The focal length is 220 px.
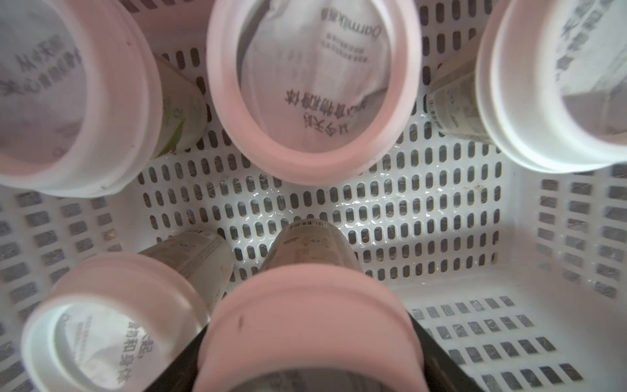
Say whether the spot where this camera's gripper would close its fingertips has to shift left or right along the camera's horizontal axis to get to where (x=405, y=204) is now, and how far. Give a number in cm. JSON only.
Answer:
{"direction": "right", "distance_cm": 6.7}

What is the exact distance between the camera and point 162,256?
0.366 feet

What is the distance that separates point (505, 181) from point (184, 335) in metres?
0.209

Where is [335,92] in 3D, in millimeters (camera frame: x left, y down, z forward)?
(-8, -33, 76)

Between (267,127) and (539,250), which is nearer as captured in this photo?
(267,127)

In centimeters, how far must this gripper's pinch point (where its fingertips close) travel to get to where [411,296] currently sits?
10.7

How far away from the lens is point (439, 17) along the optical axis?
0.133 metres

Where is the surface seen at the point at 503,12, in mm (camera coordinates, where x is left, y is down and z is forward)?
(-63, -56, 72)

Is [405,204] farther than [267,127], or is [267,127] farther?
[405,204]

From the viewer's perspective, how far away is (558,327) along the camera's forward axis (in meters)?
0.134

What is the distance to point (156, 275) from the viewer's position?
0.092 m

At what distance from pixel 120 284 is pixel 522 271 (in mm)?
241

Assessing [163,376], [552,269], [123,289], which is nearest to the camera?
[163,376]

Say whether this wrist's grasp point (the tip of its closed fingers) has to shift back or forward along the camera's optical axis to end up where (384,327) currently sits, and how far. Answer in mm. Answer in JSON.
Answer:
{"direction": "back", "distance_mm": 41}

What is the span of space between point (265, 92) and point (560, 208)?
183mm

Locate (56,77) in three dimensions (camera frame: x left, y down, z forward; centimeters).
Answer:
(9.0, -3.8, 7.7)

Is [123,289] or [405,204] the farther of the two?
[405,204]

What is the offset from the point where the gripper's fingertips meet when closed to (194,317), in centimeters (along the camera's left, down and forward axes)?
(5.1, 0.0, 0.1)

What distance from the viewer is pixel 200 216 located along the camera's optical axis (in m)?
0.160

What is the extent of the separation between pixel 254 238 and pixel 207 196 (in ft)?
0.144

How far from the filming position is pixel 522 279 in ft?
0.523

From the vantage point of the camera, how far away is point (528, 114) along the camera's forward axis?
7.1cm

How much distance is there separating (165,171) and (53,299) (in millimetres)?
89

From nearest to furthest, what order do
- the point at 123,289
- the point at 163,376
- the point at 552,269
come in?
1. the point at 163,376
2. the point at 123,289
3. the point at 552,269

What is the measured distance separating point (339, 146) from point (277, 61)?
3.4 centimetres

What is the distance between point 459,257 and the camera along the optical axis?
166mm

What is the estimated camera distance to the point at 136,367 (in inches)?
3.83
